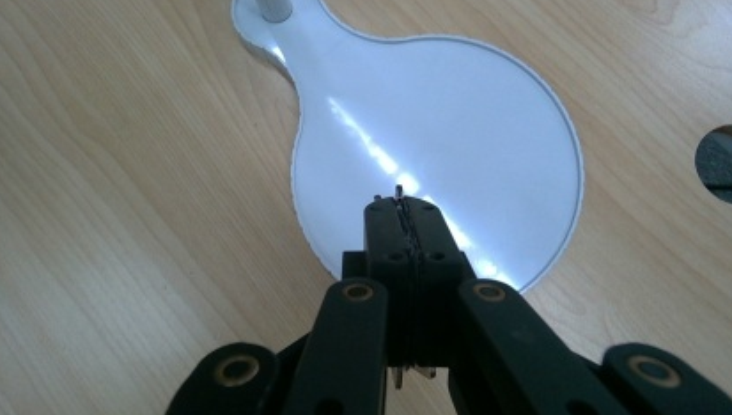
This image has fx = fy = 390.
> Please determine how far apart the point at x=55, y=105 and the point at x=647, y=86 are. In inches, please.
About 15.1 inches, straight-line.
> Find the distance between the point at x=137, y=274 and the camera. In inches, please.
Maybe 9.3 inches.
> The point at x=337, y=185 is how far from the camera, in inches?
Around 8.9 inches.
